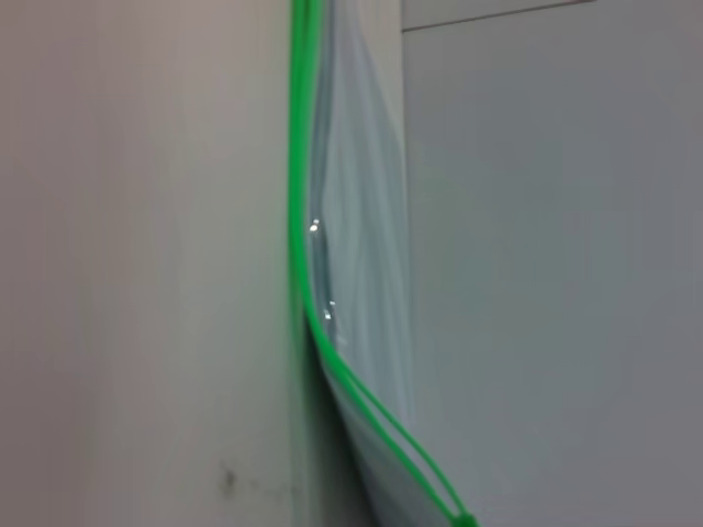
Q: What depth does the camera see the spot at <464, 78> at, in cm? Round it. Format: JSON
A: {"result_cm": 53}
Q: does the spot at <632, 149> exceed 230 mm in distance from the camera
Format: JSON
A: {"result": true}
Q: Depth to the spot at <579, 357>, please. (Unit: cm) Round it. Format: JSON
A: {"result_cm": 46}
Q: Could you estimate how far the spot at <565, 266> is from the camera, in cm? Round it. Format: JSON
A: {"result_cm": 47}
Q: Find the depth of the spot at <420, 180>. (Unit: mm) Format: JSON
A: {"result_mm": 521}
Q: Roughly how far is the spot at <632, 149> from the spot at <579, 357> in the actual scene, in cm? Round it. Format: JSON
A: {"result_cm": 15}
